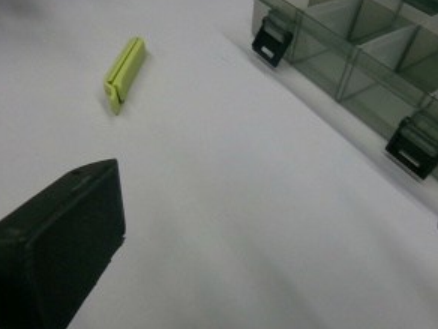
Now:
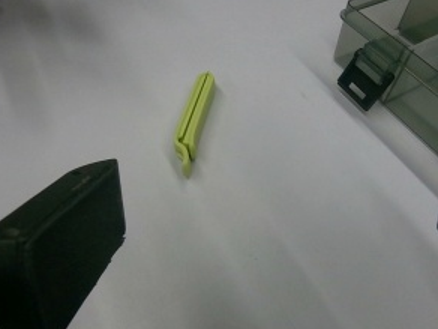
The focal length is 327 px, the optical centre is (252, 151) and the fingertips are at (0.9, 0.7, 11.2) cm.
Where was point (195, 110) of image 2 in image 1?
[126, 61]
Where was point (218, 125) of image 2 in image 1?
[146, 78]
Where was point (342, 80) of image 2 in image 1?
[255, 45]
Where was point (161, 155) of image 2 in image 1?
[93, 100]
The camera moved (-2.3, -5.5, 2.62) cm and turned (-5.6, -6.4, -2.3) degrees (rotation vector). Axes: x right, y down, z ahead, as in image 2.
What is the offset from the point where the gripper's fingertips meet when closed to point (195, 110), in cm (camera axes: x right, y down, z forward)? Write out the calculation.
Same point in image 1: (126, 61)
Lens distortion: small
Corrected for the turn = (126, 61) rotated by (5.6, 6.4, 2.3) degrees = (167, 25)
Shift in y = 25 - 110 = -85 px
Pixels from centre = 25 - 151 = -126 px
Depth = (focal length * move down - pixels from centre * move ahead) / shift = (327 * (-5.5) - (-126) * 2.62) / (-85) = (-1798.5 - (-330.12)) / (-85) = -1468.38 / (-85) = 17.3 cm
Right of the camera = (x - centre x) * depth / focal length = (195 - 252) * 17.3 / 327 = -3.0 cm
Down from the camera = (y - centre y) * depth / focal length = (110 - 151) * 17.3 / 327 = -2.2 cm
From the fingertips = (right, down, depth) - fingertips = (-3.0, -2.2, 17.3) - (0.9, 0.7, 11.2) = (-3.9, -2.9, 6.1) cm
Would closing now pinch that exact spot? no
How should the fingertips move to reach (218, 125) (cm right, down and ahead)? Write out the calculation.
Same point in image 1: (146, 78)
Lens distortion: small
Corrected for the turn = (146, 78) rotated by (5.6, 6.4, 2.3) degrees = (186, 43)
Shift in y = 43 - 125 = -82 px
Pixels from centre = 43 - 151 = -108 px
Depth = (focal length * move down - pixels from centre * move ahead) / shift = (327 * (-5.5) - (-108) * 2.62) / (-82) = (-1798.5 - (-282.96)) / (-82) = -1515.54 / (-82) = 18.5 cm
Right of the camera = (x - centre x) * depth / focal length = (218 - 252) * 18.5 / 327 = -1.9 cm
Down from the camera = (y - centre y) * depth / focal length = (125 - 151) * 18.5 / 327 = -1.5 cm
From the fingertips = (right, down, depth) - fingertips = (-1.9, -1.5, 18.5) - (0.9, 0.7, 11.2) = (-2.8, -2.2, 7.3) cm
Would closing now pinch that exact spot? no
